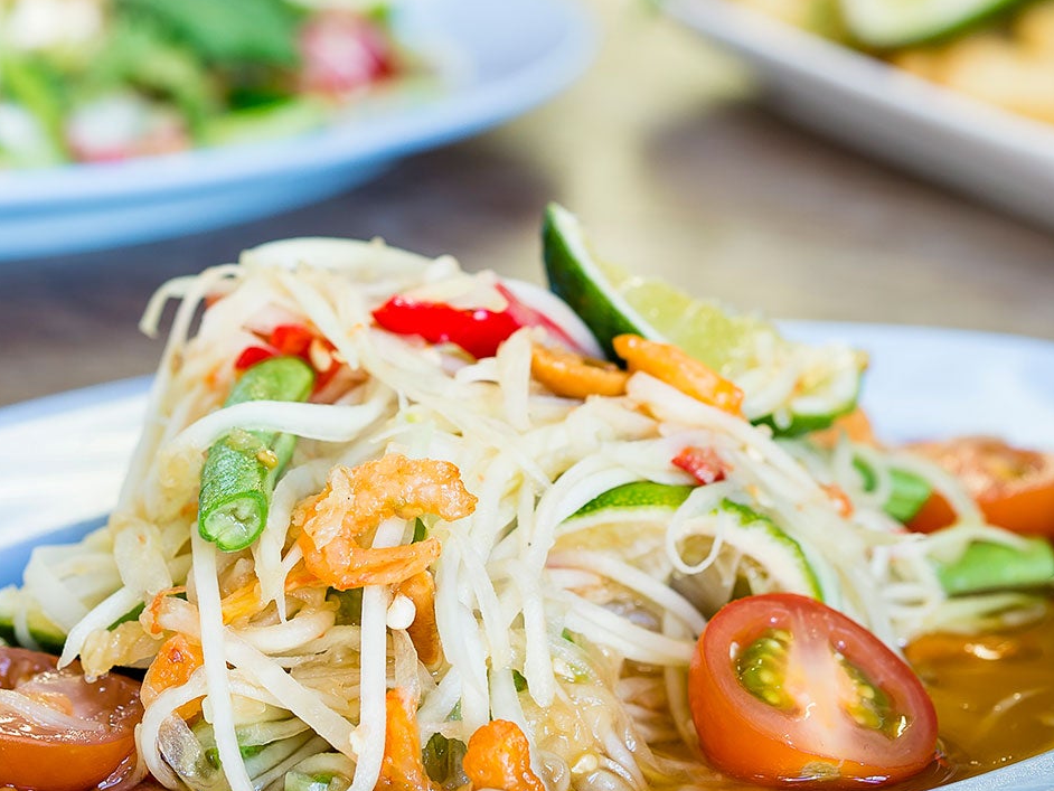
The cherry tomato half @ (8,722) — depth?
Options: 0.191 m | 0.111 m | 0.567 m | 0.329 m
0.567 m
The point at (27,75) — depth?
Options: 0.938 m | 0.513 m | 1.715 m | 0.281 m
0.938 m
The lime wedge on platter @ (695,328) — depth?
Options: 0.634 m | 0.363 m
0.634 m
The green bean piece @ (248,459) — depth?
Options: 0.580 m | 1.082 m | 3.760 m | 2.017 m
0.580 m
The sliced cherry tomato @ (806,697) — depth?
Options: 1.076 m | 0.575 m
0.575 m
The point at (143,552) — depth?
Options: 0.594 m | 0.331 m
0.594 m
